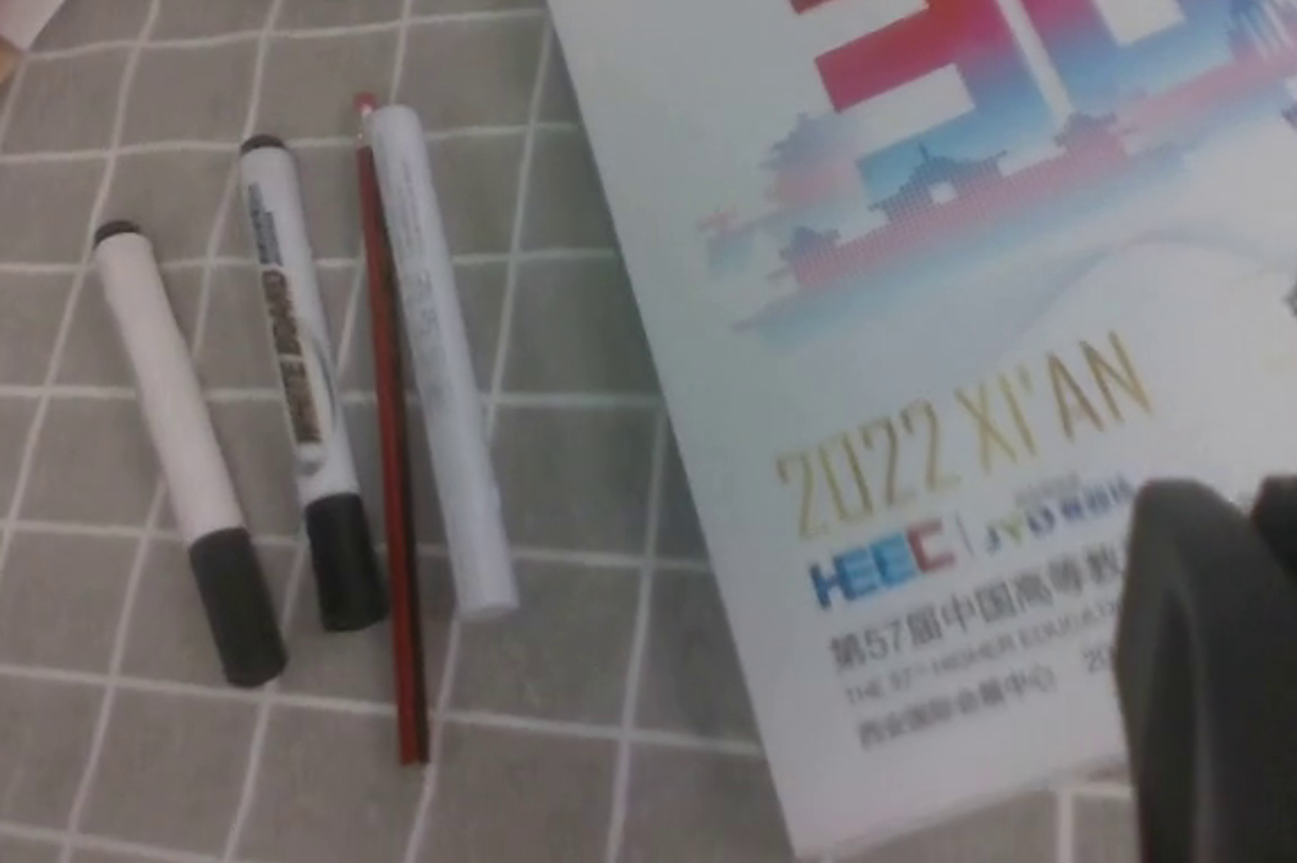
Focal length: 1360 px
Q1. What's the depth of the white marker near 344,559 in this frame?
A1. Roughly 34.2 centimeters

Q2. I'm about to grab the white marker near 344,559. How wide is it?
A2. Roughly 1.5 centimeters

